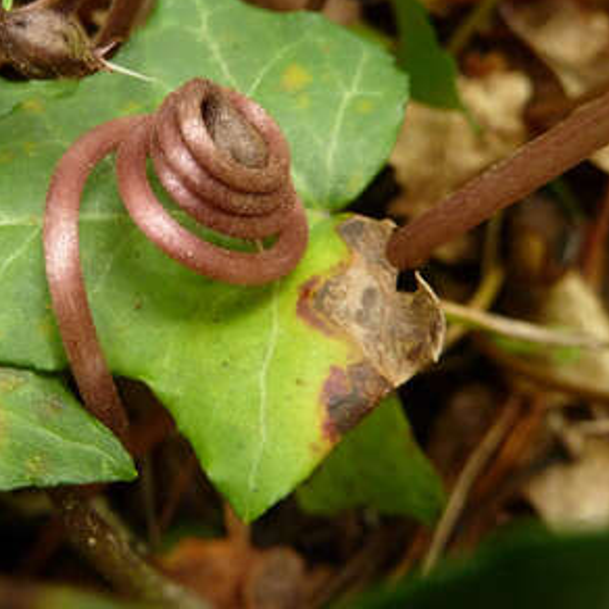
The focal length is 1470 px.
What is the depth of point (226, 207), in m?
0.10
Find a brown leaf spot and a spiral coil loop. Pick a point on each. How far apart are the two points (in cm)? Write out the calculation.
Brown leaf spot: pixel (370, 324), depth ~ 11.2 cm
Spiral coil loop: pixel (203, 184), depth ~ 10.3 cm
Difference in the image plane ~ 1.7 cm
Depth difference = 11.2 - 10.3 = 0.9 cm
Total distance = sqrt(difference in the image plane**2 + depth difference**2) = sqrt(1.7**2 + 0.9**2) = 1.9 cm
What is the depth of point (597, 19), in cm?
16.4
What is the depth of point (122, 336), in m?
0.11
